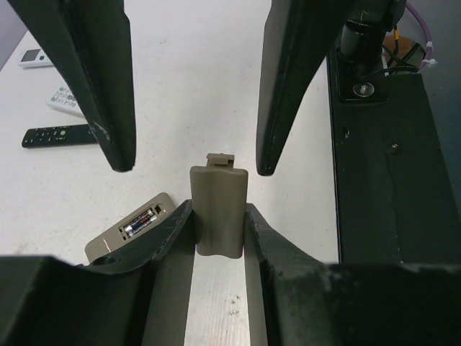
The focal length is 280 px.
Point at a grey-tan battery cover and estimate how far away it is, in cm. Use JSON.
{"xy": [218, 184], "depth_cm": 11.8}
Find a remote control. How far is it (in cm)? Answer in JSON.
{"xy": [63, 101], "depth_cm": 51.0}
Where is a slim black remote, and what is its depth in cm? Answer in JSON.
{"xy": [58, 136], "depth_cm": 48.2}
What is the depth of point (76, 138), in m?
0.474
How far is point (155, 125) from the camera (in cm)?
47.3
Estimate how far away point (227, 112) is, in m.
0.460
